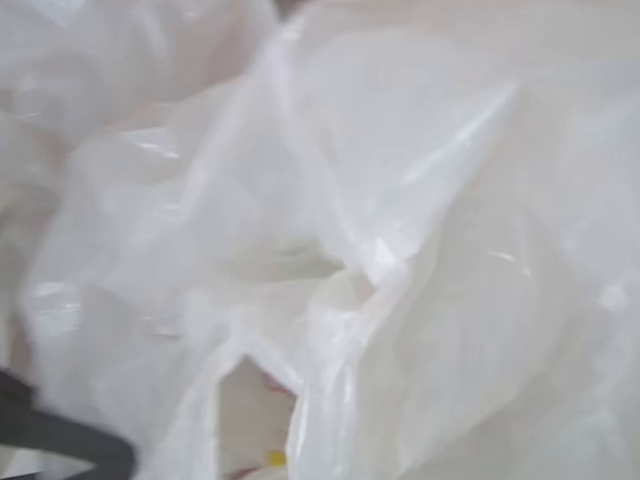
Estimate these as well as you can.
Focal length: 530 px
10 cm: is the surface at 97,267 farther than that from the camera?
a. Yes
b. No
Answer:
a
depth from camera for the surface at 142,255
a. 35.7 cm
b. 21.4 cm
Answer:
b
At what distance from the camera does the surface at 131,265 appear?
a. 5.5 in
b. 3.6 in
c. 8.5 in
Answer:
c
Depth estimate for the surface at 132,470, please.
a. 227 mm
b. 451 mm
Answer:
a
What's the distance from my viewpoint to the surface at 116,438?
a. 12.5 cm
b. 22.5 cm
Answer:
b
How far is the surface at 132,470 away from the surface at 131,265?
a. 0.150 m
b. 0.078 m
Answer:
b
